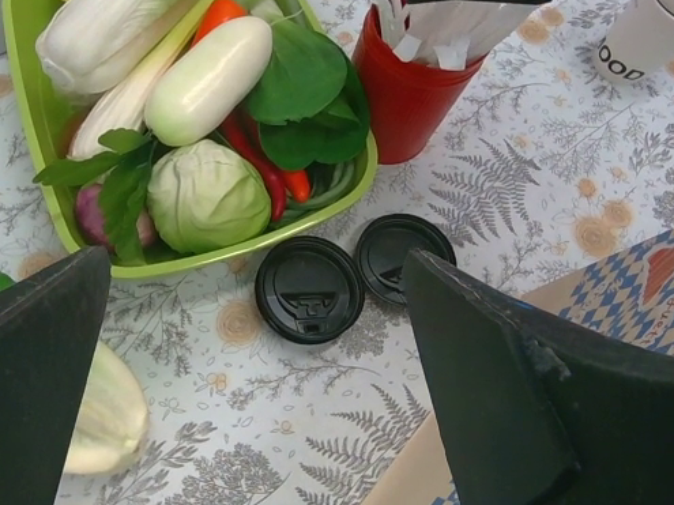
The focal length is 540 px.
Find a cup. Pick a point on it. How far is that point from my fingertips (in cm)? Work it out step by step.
Where the fingertips would meet: at (256, 261), depth ≈ 14.9 cm
Cup: at (646, 38), depth ≈ 55.2 cm
Forward = object depth - fingertip depth = 55.2 - 14.9 = 40.3 cm
Right of the fingertips ≈ 40.3 cm
Down from the fingertips ≈ -18.3 cm
Distance = √(forward² + right² + down²) = √(40.3² + 40.3² + (-18.3)²) = 59.9 cm
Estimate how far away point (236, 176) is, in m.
0.401
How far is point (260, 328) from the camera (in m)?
0.469
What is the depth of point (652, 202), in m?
0.554
